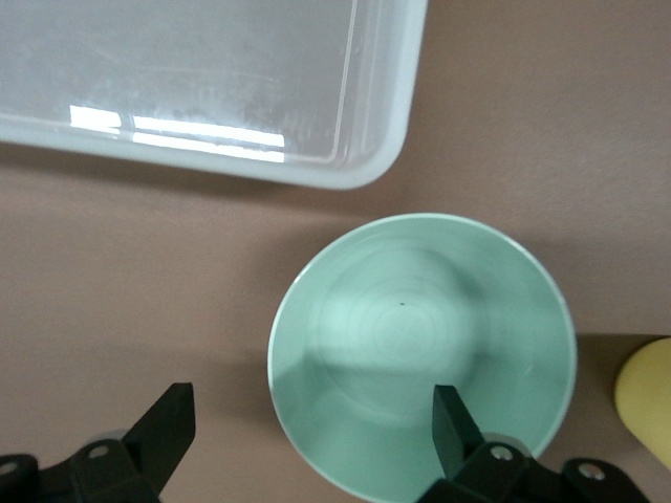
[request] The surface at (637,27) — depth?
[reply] 0.189 m
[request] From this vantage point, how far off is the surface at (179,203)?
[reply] 0.194 m
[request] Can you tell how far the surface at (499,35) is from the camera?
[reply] 0.188 m
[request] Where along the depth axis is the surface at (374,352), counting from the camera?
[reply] 0.203 m
